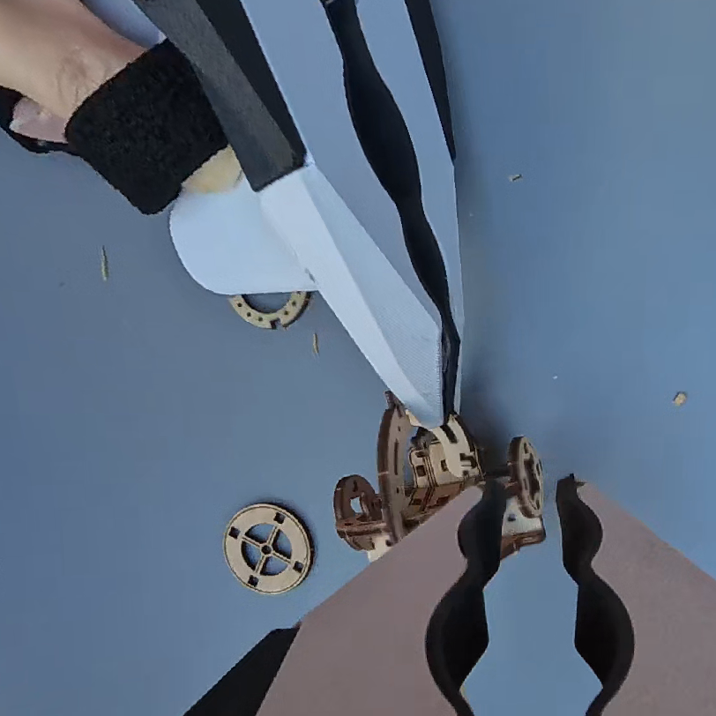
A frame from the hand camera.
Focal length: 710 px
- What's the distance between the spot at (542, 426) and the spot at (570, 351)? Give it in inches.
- 0.9 in
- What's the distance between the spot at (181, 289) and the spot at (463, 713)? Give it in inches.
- 7.8 in
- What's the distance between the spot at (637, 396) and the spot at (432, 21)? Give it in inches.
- 4.3 in
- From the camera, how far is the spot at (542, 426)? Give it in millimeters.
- 209 mm
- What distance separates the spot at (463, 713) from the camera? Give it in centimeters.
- 7.4 cm
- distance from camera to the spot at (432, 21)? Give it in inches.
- 8.5 in
